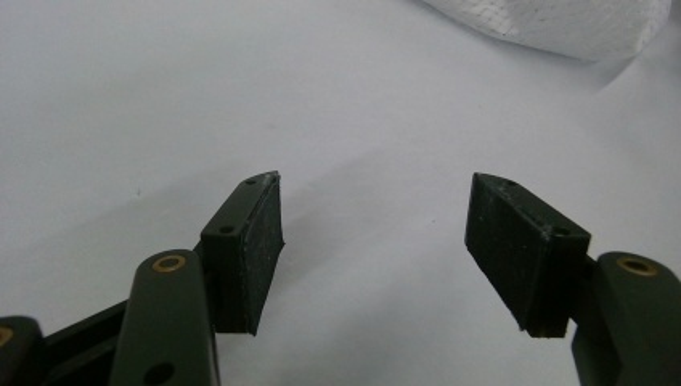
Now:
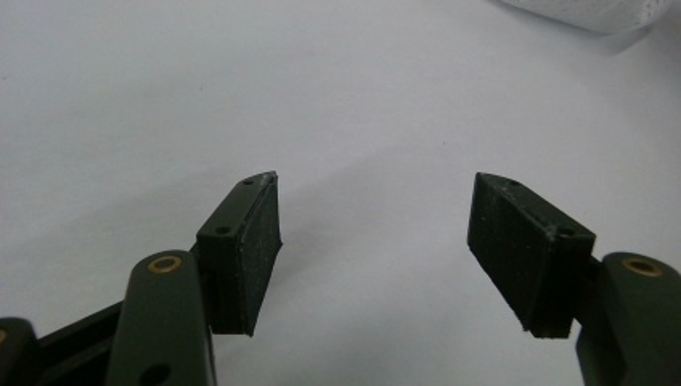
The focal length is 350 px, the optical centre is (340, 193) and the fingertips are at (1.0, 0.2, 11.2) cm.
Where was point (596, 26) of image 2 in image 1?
[588, 55]
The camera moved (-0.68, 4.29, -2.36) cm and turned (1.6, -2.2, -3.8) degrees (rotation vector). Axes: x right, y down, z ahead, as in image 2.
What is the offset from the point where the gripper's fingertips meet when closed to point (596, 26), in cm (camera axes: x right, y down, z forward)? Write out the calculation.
Same point in image 1: (588, 55)
Lens distortion: small
With the camera's turn undone = (588, 55) rotated by (-1.6, 2.2, 3.8) degrees = (615, 80)
Disparity in y = 80 - 26 = 54 px
Pixels from centre = 80 - 193 = -113 px
Depth = (focal length * move down - pixels from centre * move ahead) / disparity = (350 * 4.29 - (-113) * (-2.36)) / 54 = (1501.5 - 266.68) / 54 = 1234.82 / 54 = 22.9 cm
Right of the camera ~ 17.0 cm
Down from the camera ~ -11.0 cm
Offset = (right, down, depth) - fingertips = (17.0, -11.0, 22.9) - (1.0, 0.2, 11.2) = (16.0, -11.2, 11.7) cm
Between the fingers? no
